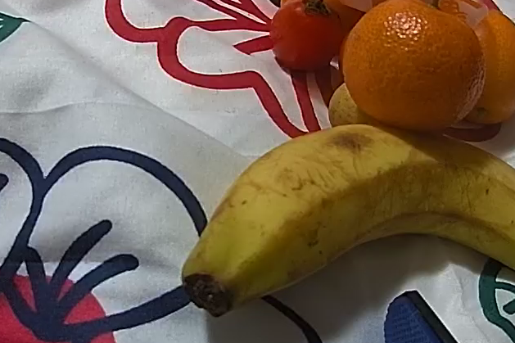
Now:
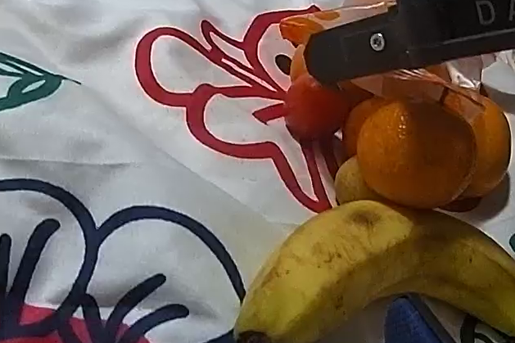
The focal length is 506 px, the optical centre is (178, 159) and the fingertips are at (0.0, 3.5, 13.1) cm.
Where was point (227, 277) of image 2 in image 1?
[189, 221]
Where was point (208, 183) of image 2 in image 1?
[173, 118]
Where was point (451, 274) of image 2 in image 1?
[464, 209]
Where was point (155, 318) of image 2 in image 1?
[102, 271]
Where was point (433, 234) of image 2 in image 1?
[439, 161]
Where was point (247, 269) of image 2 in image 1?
[210, 209]
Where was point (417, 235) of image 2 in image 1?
[418, 161]
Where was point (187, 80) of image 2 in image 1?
[159, 16]
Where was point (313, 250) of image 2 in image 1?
[278, 177]
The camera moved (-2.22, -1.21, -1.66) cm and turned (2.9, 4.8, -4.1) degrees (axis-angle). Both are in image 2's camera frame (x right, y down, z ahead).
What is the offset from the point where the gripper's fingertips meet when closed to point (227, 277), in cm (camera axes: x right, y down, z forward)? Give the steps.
Same point in image 1: (189, 221)
Lens distortion: small
Without the rotation = (189, 221) rotated by (-2.9, -4.8, 4.1) degrees = (141, 246)
Disparity in x = 141 - 227 = -86 px
Pixels from centre = 141 - 178 = -37 px
Depth = (focal length * move right - pixels from centre * move ahead) / disparity = (506 * (-2.22) - (-37) * (-1.66)) / (-86) = (-1123.32 - 61.42) / (-86) = -1184.74 / (-86) = 13.8 cm
Right of the camera = (x - centre x) * depth / focal length = (227 - 178) * 13.8 / 506 = 1.3 cm
Down from the camera = (y - centre y) * depth / focal length = (277 - 159) * 13.8 / 506 = 3.2 cm
From the fingertips = (right, down, depth) - fingertips = (1.3, 3.2, 13.8) - (0.0, 3.5, 13.1) = (1.3, -0.3, 0.7) cm
Would closing now pinch that exact spot? maybe
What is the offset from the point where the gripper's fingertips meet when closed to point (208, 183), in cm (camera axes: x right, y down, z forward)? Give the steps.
Same point in image 1: (173, 118)
Lens distortion: small
Without the rotation = (173, 118) rotated by (-2.9, -4.8, 4.1) degrees = (133, 142)
Disparity in x = 133 - 208 = -75 px
Pixels from centre = 133 - 178 = -45 px
Depth = (focal length * move right - pixels from centre * move ahead) / disparity = (506 * (-2.22) - (-45) * (-1.66)) / (-75) = (-1123.32 - 74.7) / (-75) = -1198.02 / (-75) = 16.0 cm
Right of the camera = (x - centre x) * depth / focal length = (208 - 178) * 16.0 / 506 = 0.9 cm
Down from the camera = (y - centre y) * depth / focal length = (183 - 159) * 16.0 / 506 = 0.8 cm
From the fingertips = (right, down, depth) - fingertips = (0.9, 0.8, 16.0) - (0.0, 3.5, 13.1) = (0.9, -2.7, 2.9) cm
Would closing now pinch that exact spot? no
